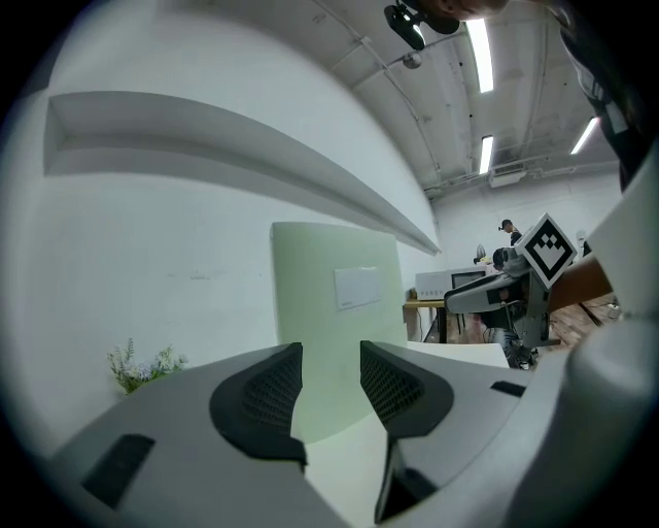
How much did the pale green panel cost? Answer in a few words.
Can't tell from the photo.

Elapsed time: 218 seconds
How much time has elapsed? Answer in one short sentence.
The elapsed time is 218 seconds.

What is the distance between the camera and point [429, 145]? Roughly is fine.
2.1 meters

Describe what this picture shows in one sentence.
A fisheye view past two dark gripper fingers shows a pale green panel against a white wall, with flowers to the left and robotic equipment and a person in the room to the right.

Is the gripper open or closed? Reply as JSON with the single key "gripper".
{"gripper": "open"}

